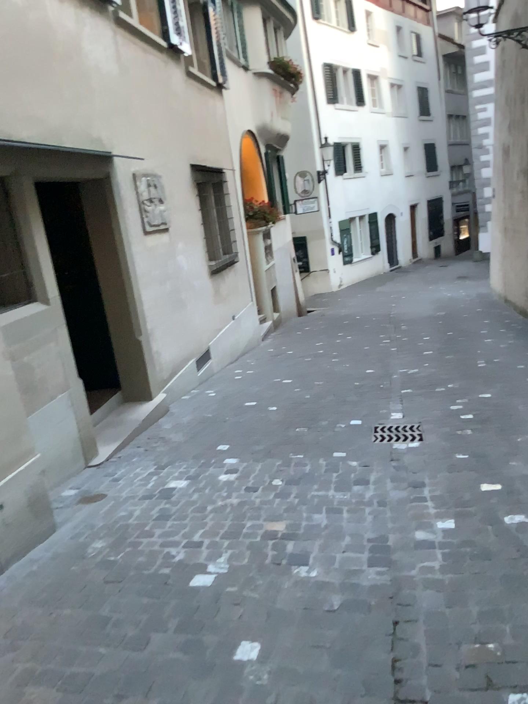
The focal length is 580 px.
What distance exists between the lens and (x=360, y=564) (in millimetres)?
2578

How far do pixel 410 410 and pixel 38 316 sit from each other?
3011mm

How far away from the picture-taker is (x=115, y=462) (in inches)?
171

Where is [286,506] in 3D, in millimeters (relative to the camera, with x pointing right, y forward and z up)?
(130, 3254, -903)

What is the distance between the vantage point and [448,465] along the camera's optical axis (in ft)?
11.9

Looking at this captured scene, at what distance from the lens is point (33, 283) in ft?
13.1

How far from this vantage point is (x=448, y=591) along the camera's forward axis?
230 centimetres

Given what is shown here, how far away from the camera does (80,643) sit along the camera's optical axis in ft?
7.01

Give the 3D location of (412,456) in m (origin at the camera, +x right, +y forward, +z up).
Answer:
(0.99, 3.87, -0.74)

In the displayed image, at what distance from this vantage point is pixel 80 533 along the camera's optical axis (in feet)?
10.2

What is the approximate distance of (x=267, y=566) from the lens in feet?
8.55

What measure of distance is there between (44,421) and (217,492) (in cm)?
128

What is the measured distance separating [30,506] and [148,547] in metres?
0.66

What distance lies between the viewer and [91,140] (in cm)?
486

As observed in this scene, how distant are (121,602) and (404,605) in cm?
114

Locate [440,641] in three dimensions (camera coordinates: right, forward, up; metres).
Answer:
(0.61, 2.02, -1.03)

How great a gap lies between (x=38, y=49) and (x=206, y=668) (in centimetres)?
426

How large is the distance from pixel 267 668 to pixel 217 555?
32.7 inches
